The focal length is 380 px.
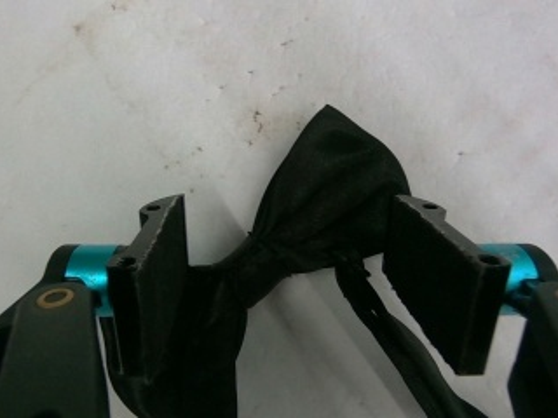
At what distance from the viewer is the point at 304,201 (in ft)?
0.309

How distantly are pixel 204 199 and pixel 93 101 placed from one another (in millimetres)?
53

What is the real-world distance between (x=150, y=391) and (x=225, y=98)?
0.090 m

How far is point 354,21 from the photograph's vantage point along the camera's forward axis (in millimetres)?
129

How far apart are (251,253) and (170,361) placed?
1.30 inches

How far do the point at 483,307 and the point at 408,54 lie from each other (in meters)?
0.089

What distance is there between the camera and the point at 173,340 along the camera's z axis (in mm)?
91

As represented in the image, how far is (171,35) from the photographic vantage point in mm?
129

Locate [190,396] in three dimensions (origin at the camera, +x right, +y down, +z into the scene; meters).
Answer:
(-0.021, 0.045, 0.090)

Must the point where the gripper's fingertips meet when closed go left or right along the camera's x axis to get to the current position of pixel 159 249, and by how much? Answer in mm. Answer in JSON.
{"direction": "left", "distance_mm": 24}

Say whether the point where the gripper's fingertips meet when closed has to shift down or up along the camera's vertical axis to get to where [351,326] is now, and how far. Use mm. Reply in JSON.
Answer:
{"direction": "down", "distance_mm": 28}

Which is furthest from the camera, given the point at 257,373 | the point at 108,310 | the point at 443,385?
the point at 257,373

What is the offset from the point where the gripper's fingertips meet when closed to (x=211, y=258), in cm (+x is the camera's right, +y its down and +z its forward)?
(-2.0, 0.9, 0.0)

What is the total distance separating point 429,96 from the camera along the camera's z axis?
0.125 m

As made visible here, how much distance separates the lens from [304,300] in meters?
0.115

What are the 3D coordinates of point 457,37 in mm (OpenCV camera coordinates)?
(58, -56, 128)

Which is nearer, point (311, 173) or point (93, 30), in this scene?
point (311, 173)

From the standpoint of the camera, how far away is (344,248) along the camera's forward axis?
3.81 inches

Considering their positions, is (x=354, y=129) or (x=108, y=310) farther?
(x=354, y=129)

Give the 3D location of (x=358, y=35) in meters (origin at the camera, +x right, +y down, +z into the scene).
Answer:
(0.026, -0.058, 0.128)

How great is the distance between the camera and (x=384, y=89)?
0.126m

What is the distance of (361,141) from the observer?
0.320 feet

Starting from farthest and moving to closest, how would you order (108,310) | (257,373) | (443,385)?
(257,373) → (443,385) → (108,310)

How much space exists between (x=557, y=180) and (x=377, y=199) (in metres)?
0.064

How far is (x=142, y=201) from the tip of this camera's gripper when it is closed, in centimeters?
4.5
